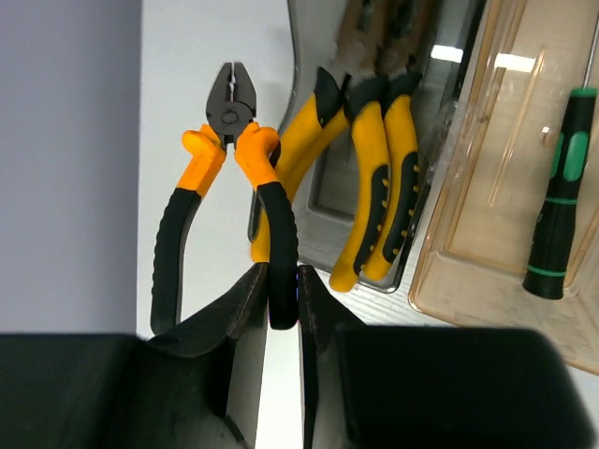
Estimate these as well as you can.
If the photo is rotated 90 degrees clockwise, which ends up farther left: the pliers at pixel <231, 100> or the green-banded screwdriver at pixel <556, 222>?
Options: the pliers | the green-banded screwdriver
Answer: the green-banded screwdriver
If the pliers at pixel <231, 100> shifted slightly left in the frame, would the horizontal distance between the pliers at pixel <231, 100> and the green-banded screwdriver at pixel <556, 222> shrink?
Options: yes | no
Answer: no
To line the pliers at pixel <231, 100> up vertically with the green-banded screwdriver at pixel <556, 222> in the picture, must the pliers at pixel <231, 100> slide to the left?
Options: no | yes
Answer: no
